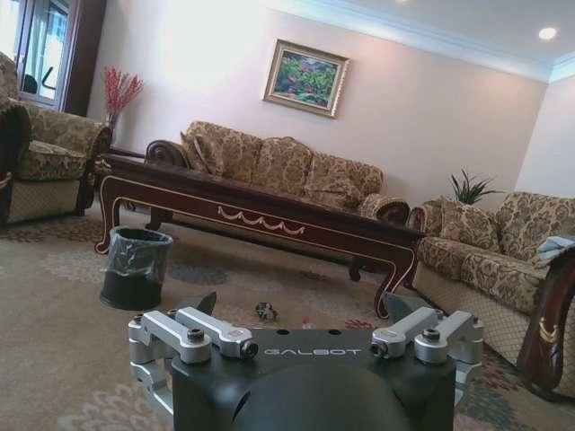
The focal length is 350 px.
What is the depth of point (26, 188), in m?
1.819
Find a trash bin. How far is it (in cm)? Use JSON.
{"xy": [138, 250], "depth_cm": 125.0}
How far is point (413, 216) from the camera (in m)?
2.872
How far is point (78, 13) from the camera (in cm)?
317.9
